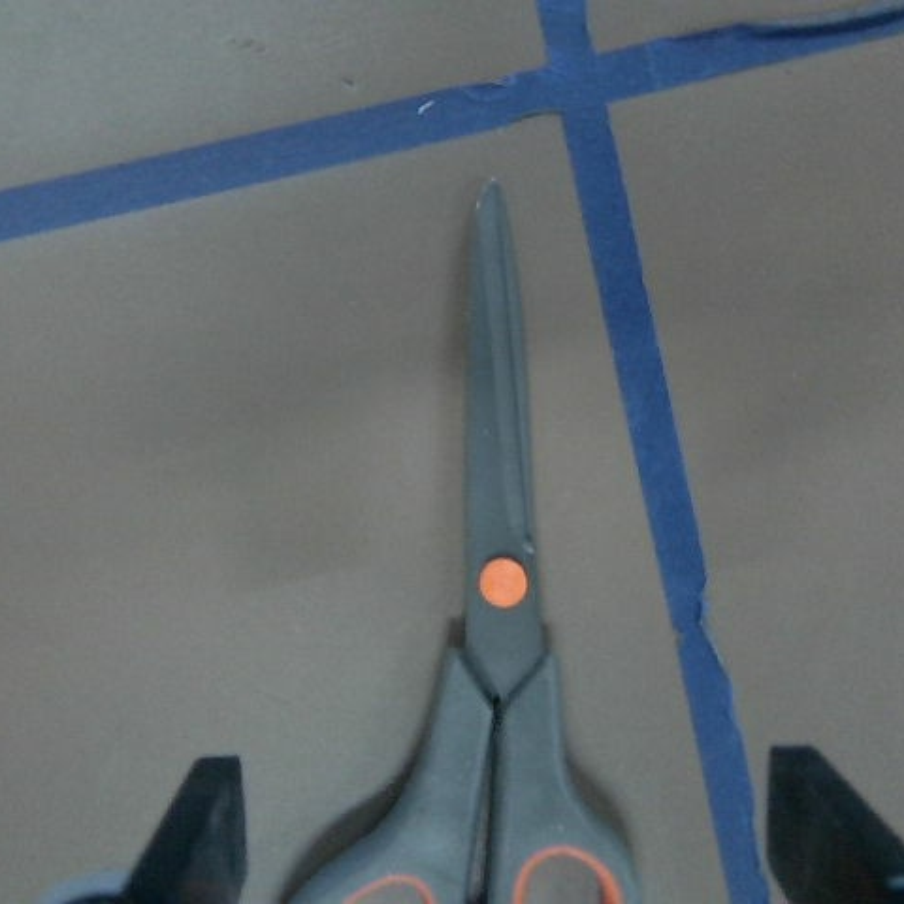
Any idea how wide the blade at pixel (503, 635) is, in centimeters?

Roughly 1.3 centimeters.

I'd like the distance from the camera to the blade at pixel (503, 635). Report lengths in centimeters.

Roughly 18.4 centimeters.

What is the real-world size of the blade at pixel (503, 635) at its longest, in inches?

4.1 inches end to end.

